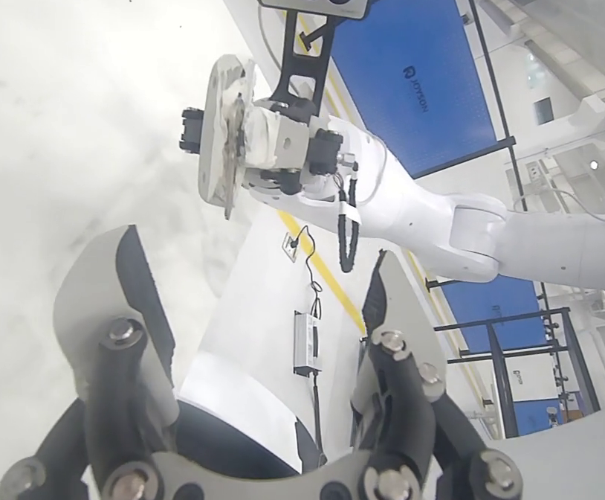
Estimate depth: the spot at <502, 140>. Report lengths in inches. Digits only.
119.6
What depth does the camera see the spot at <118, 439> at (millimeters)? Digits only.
63
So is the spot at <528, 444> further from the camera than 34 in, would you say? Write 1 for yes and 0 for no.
0
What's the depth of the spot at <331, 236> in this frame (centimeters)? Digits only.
243.4
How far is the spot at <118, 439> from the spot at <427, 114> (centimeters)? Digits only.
323.3
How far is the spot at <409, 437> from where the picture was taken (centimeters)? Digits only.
7.1
